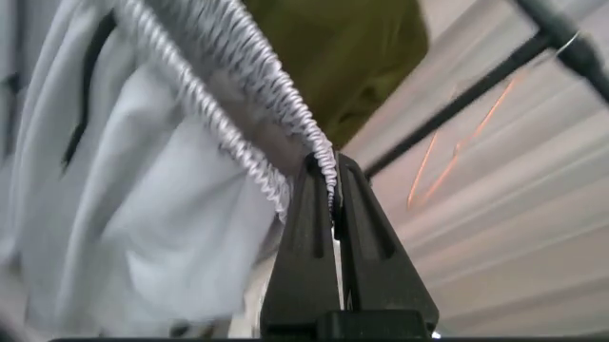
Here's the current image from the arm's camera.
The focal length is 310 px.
> In terms of depth, which comes first from the camera: the spot at pixel (505, 294) or the spot at pixel (444, 325)?
The spot at pixel (505, 294), it seems.
> does the spot at pixel (541, 238) sit further than 200 centimeters away from the lens
Return a boolean.
False
> How far away from the viewer does the spot at pixel (551, 237) sit?
Roughly 105 centimeters.
> Please tell me the depth of the spot at pixel (432, 218) as seen from the camera.
Close to 129 centimeters.
> Checking: how far is the spot at pixel (480, 260) from my camera right now?
The camera is 123 centimeters from the spot at pixel (480, 260).
> Give me the direct distance from the spot at pixel (505, 294) to the spot at pixel (422, 154).
It's about 67 centimeters.
